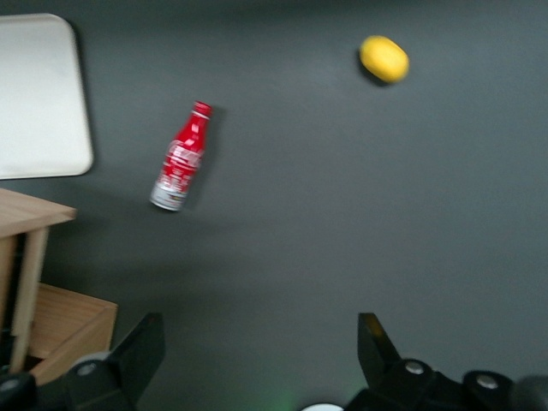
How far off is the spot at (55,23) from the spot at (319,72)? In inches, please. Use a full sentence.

From the spot at (319,72) to the spot at (55,23) it is 18.0in.

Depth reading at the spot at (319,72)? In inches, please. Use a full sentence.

By my estimate, the spot at (319,72) is 22.0in from the camera.

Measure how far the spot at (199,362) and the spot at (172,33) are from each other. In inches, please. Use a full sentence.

The spot at (199,362) and the spot at (172,33) are 24.3in apart.

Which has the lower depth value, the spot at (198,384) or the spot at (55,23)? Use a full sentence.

Of the spot at (198,384) and the spot at (55,23), the shallower in depth is the spot at (55,23).

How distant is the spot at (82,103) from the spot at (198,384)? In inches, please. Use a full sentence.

The real-world distance between the spot at (198,384) and the spot at (82,103) is approximately 23.0in.

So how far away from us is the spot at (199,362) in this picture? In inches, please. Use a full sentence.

The range from the camera to the spot at (199,362) is 26.1in.

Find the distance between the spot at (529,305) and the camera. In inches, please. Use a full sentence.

Along the camera's viewing axis, the spot at (529,305) is 24.8in out.

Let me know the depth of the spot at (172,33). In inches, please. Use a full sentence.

The spot at (172,33) is at a depth of 21.8in.

